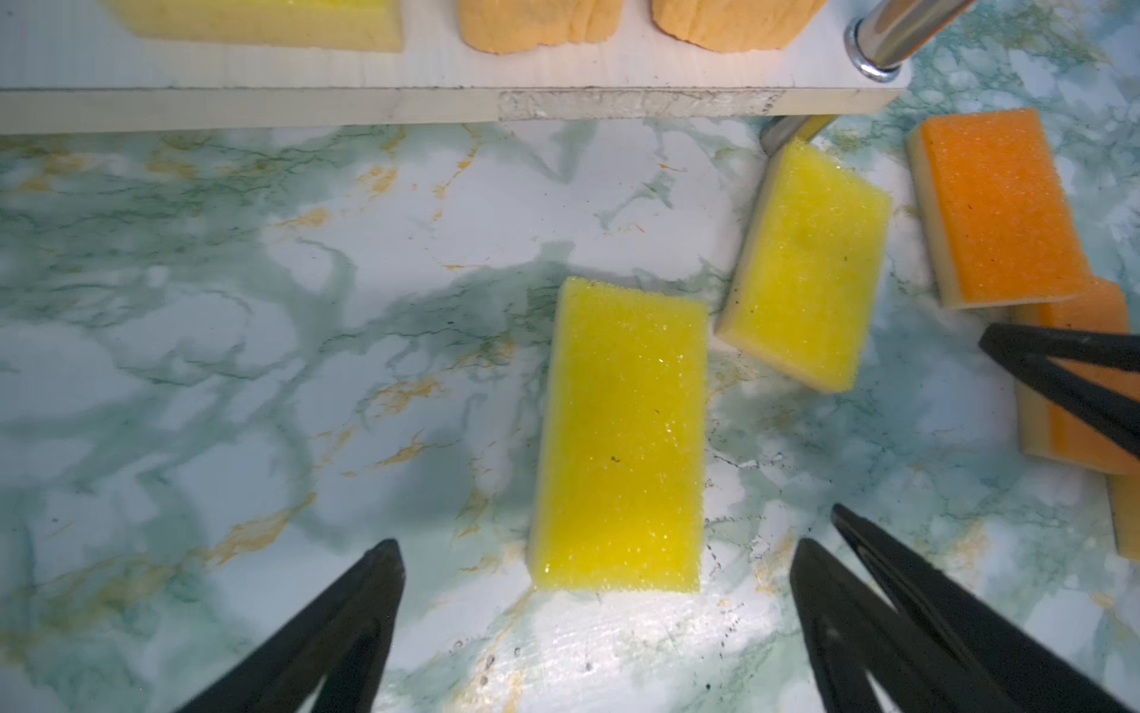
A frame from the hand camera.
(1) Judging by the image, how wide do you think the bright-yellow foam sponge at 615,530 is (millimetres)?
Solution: 69 mm.
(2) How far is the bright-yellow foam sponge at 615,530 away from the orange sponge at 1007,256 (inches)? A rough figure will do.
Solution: 11 in.
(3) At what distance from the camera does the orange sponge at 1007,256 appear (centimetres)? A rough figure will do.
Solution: 23 cm.
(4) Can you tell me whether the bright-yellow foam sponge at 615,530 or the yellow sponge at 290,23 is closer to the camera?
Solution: The yellow sponge.
